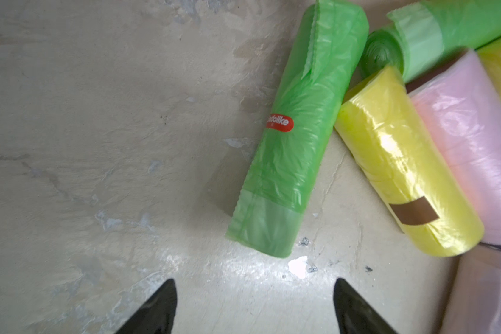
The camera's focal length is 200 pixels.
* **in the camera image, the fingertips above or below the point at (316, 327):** Above
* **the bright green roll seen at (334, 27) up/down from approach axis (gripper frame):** Up by 10.5 cm
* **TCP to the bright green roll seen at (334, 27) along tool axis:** 6.8 cm
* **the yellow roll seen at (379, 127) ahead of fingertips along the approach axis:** 5.6 cm
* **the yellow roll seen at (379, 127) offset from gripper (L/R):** Right by 7.5 cm
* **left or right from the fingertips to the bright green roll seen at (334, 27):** Right
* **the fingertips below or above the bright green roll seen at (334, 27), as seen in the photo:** Below
